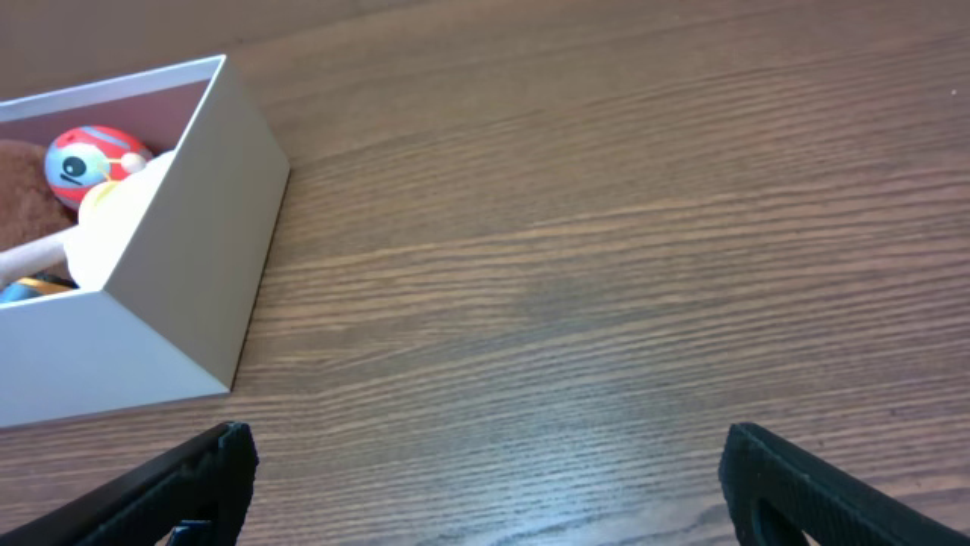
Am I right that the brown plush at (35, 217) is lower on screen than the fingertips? No.
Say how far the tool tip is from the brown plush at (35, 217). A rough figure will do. It's 13 in.
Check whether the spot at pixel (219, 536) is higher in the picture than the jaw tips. No.
